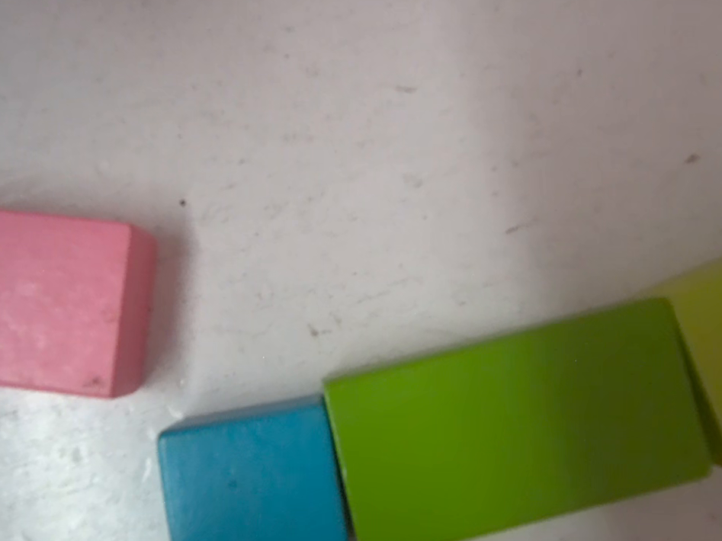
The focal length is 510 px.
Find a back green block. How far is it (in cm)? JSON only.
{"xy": [525, 427], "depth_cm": 8.5}
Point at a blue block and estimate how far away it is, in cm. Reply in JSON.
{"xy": [251, 481], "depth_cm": 8.4}
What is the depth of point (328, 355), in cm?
9.9
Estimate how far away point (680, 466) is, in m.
0.085
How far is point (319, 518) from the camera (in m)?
0.083
